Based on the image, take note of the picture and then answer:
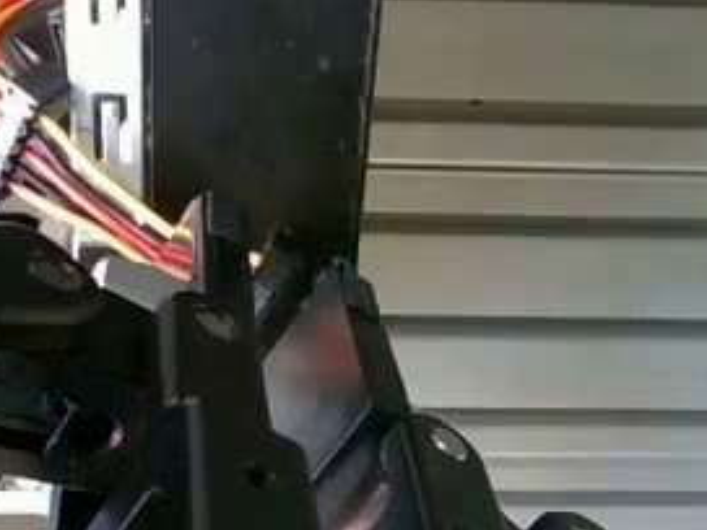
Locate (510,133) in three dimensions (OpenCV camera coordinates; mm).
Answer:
(52, -44, 367)

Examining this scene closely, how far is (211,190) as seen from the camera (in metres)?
0.17

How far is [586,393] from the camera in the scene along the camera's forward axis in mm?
416

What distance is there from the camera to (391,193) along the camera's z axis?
0.37 meters

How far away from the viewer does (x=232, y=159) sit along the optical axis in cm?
16.7

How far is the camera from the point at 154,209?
0.17 metres

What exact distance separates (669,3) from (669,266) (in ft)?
0.31

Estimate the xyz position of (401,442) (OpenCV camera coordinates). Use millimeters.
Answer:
(5, 21, 123)

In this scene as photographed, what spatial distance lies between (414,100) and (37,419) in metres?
0.26

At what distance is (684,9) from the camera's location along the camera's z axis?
35.9cm

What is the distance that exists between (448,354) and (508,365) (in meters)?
0.02

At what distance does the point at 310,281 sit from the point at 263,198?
0.052 feet

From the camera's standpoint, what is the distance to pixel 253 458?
0.309 feet

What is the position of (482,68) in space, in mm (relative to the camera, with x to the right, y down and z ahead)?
(41, -64, 355)

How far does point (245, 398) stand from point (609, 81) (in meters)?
0.28

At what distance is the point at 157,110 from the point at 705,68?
10.09 inches

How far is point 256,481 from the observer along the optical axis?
0.09 meters

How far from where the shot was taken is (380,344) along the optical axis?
144mm
